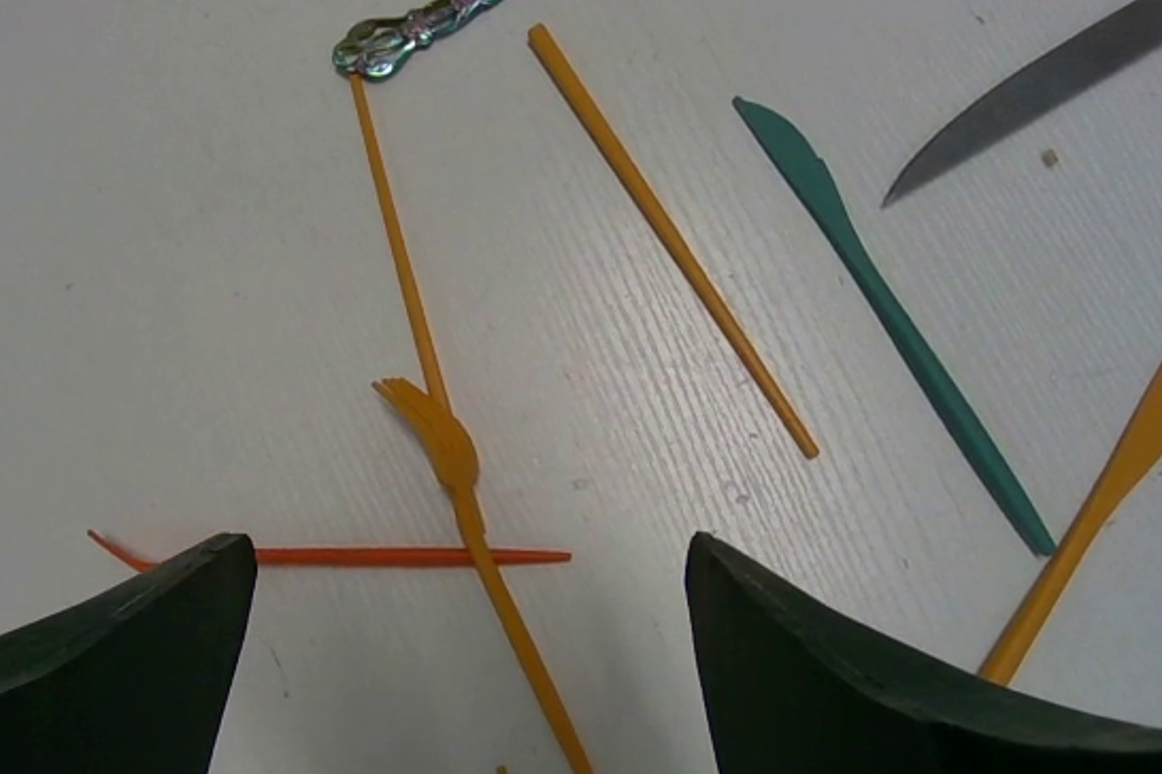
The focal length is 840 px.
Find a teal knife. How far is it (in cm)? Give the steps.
Position in the image: (784, 143)
Edges: (759, 104), (1052, 550)
Apparent size = sqrt((1052 - 759)^2 + (550 - 104)^2) = 534 px
True size: about 18.2 cm
Depth = focal length * true size / apparent size = 840 * 18.2 / 534 = 28.6 cm
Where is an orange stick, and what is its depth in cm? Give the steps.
Position in the image: (579, 101)
Edges: (532, 28), (814, 456)
Apparent size = sqrt((814 - 532)^2 + (456 - 28)^2) = 513 px
True size: about 18.7 cm
Depth = focal length * true size / apparent size = 840 * 18.7 / 513 = 30.6 cm
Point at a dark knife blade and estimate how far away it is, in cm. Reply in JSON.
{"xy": [1148, 22], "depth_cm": 28.1}
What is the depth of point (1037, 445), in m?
0.28
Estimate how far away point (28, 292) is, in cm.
33.6
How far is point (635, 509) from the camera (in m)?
0.29
